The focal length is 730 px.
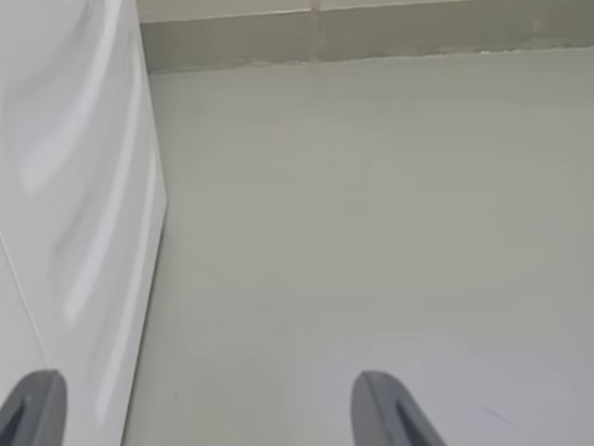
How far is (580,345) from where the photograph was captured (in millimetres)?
592

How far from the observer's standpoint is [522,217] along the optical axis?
0.72m

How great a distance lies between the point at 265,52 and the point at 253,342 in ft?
1.58

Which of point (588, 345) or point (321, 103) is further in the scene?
point (321, 103)

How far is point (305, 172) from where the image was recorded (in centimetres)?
79.0

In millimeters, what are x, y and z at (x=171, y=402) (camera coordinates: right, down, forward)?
(-97, 141, 551)

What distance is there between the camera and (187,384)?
22.19 inches

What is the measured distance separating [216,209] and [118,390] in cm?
27.2

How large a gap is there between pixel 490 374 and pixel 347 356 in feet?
0.35

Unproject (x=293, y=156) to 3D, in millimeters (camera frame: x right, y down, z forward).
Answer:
(-6, -71, 813)

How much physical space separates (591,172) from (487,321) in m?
0.24

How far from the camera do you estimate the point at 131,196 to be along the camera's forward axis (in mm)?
575

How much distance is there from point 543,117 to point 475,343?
1.165 feet

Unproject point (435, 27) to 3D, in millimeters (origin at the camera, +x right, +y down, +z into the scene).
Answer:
(168, -241, 957)

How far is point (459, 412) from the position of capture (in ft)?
1.78

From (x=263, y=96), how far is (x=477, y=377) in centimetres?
47.8

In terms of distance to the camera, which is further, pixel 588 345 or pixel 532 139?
pixel 532 139

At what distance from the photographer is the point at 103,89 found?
0.50 meters

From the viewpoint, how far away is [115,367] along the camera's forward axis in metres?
0.51

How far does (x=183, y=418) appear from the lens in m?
0.54
